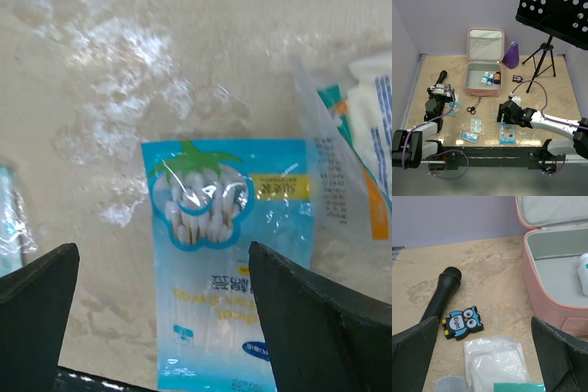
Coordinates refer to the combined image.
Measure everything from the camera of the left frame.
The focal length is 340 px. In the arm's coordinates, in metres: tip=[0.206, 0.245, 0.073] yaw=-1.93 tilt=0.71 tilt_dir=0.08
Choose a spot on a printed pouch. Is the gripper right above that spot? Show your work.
Printed pouch: pixel (377, 146)
Spot straight below the gripper: (191, 223)
Gap right in the picture: about 0.090 m
Gap up in the picture: about 0.045 m
Picture right, in the arm's axes = (cos(yaw), sin(yaw)) = (cos(-1.93), sin(-1.93)) = (-0.352, -0.936)
Picture up, in the arm's axes = (-sin(yaw), cos(yaw)) = (0.936, -0.352)
Move = gap right * picture right + gap up * picture up = 0.090 * (-0.352, -0.936) + 0.045 * (0.936, -0.352) = (0.010, -0.100) m
Goal = tip + move = (0.206, 0.245) + (0.010, -0.100) = (0.216, 0.145) m
Length of the move = sqrt(0.010^2 + (-0.100)^2) = 0.100 m
Lined up (within 0.02 m)? 0.100 >= 0.02, so no
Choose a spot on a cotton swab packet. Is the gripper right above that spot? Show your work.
Cotton swab packet: pixel (227, 266)
Spot straight below the gripper: (191, 223)
Gap right in the picture: about 0.021 m
Gap up in the picture: about -0.025 m
Picture right, in the arm's axes = (cos(yaw), sin(yaw)) = (cos(-1.93), sin(-1.93)) = (-0.352, -0.936)
Picture up, in the arm's axes = (-sin(yaw), cos(yaw)) = (0.936, -0.352)
Move = gap right * picture right + gap up * picture up = 0.021 * (-0.352, -0.936) + (-0.025) * (0.936, -0.352) = (-0.031, -0.011) m
Goal = tip + move = (0.206, 0.245) + (-0.031, -0.011) = (0.175, 0.234) m
Length of the move = sqrt((-0.031)^2 + (-0.011)^2) = 0.033 m
Lined up (within 0.02 m)? 0.033 >= 0.02, so no
